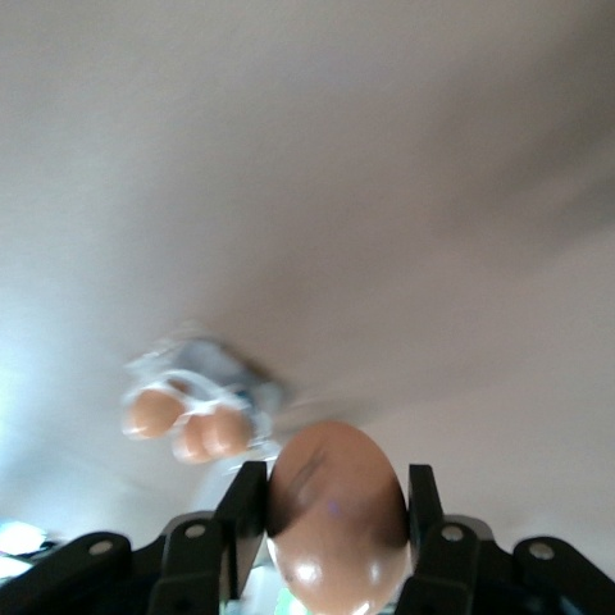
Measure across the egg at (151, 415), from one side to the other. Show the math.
True span ≈ 3.5 cm
Edges: (134, 402), (168, 429)
Apparent span = √((168 − 134)² + (429 − 402)²) = 43 px
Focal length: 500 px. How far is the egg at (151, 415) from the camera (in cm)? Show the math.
Depth = focal length × true span ÷ apparent span = 500 × 3.5 ÷ 43 = 40.7 cm
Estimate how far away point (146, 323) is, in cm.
38.6
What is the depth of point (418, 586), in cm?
9.1
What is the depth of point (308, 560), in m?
0.131
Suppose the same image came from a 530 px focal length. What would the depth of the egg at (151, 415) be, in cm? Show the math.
Depth = focal length × true span ÷ apparent span = 530 × 3.5 ÷ 43 = 43.1 cm
